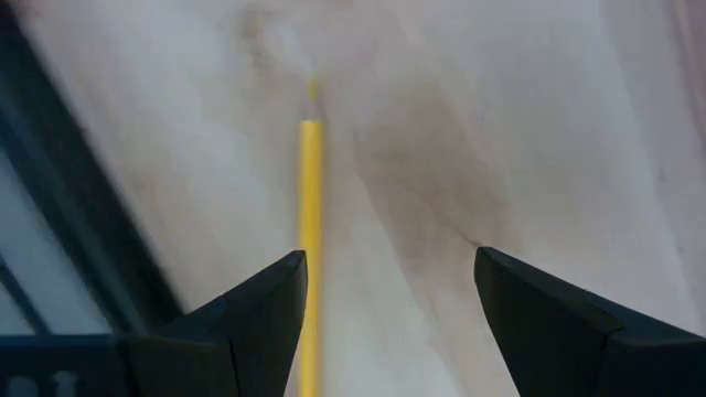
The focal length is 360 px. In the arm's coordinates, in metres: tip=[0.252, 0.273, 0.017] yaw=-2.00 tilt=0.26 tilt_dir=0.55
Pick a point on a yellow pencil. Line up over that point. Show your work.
Yellow pencil: pixel (312, 125)
Where the gripper would land: (397, 242)
Error right in the image ≈ -0.029 m
Error up in the image ≈ 0.043 m
Image right, in the arm's axes = (cos(yaw), sin(yaw)) = (cos(-2.00), sin(-2.00)) = (-0.416, -0.909)
Image up, in the arm's axes = (-sin(yaw), cos(yaw)) = (0.909, -0.416)
Move = error right × image right + error up × image up = -0.029 × (-0.416, -0.909) + 0.043 × (0.909, -0.416) = (0.051, 0.008) m
New position = tip + move = (0.252, 0.273) + (0.051, 0.008) = (0.303, 0.281) m
Length of the move = √(0.051² + 0.008²) = 0.052 m
Lined up to begin with (within 0.02 m)? 0.052 ≥ 0.02, so no
